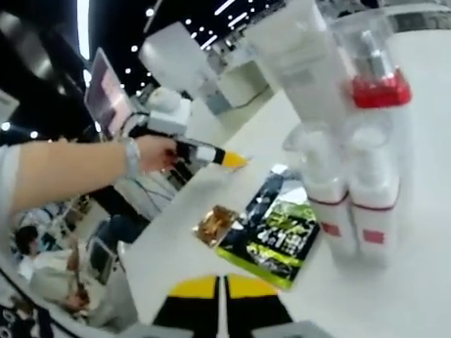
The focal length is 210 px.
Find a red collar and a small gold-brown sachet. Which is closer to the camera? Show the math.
Red collar: at (382, 94), depth ≈ 7.6 cm
Small gold-brown sachet: at (216, 226), depth ≈ 30.2 cm
Depths: 7.6 < 30.2
Closer to the camera: red collar
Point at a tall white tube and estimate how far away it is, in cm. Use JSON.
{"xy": [300, 59], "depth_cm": 10.5}
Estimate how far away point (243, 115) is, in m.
3.107
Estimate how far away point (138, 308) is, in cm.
25.8
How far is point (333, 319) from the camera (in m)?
0.120
